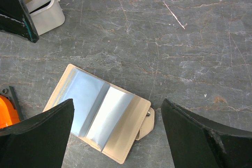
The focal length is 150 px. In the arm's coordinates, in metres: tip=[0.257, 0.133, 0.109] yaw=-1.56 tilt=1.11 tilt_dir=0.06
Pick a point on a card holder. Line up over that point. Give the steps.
Card holder: at (104, 112)
Spot straight below the gripper: (122, 107)
Error right in the image ≈ -0.030 m
Error up in the image ≈ -0.007 m
Image right, in the arm's axes = (cos(yaw), sin(yaw)) = (cos(-1.56), sin(-1.56)) = (0.011, -1.000)
Image up, in the arm's axes = (-sin(yaw), cos(yaw)) = (1.000, 0.011)
Move = error right × image right + error up × image up = -0.030 × (0.011, -1.000) + (-0.007) × (1.000, 0.011) = (-0.007, 0.030) m
Goal = tip + move = (0.257, 0.133) + (-0.007, 0.030) = (0.250, 0.163) m
Length of the move = √((-0.007)² + 0.030²) = 0.031 m
Lined up before the move (within 0.02 m)? 0.031 ≥ 0.02, so no
